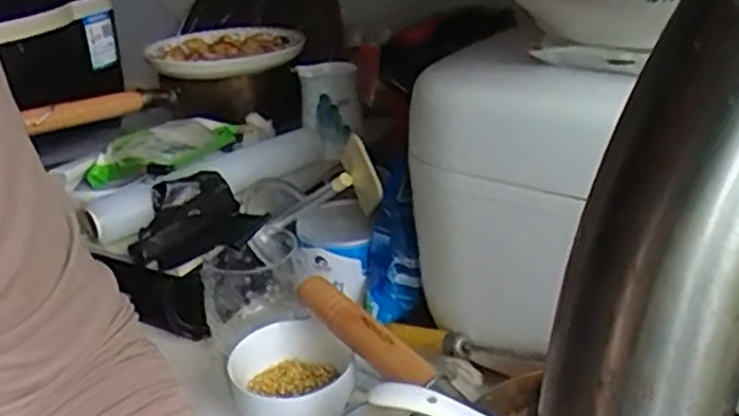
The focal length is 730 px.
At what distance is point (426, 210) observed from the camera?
0.523 metres

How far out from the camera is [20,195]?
0.936 ft

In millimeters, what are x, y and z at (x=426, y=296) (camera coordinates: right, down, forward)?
(45, 71, 579)

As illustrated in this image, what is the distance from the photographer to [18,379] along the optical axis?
1.033ft

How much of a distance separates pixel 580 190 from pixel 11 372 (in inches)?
12.02

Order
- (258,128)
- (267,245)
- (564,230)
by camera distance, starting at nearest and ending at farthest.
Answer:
(564,230), (267,245), (258,128)

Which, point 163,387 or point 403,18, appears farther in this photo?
point 403,18

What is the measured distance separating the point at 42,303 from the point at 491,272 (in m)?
0.285

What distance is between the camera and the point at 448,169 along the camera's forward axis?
1.582 ft

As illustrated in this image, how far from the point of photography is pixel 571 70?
0.442m

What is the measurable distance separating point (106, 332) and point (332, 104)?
0.453 metres

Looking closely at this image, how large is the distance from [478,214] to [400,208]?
12.3 cm

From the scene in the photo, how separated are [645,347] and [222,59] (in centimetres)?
80.8

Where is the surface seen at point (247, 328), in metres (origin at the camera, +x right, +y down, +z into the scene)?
(-0.102, 0.101, 0.604)

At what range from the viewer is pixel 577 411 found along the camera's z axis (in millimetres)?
106

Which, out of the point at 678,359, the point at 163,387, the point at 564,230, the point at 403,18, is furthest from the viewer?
the point at 403,18

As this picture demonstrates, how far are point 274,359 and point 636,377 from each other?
0.488 metres

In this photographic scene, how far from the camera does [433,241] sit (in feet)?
1.743

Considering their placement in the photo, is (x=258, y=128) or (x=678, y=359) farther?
(x=258, y=128)

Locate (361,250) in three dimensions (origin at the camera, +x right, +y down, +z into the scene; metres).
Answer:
(-0.007, 0.036, 0.618)

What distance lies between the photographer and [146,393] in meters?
0.355

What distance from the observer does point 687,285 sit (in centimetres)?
9.3

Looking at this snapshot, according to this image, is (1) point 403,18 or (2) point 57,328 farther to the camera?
(1) point 403,18
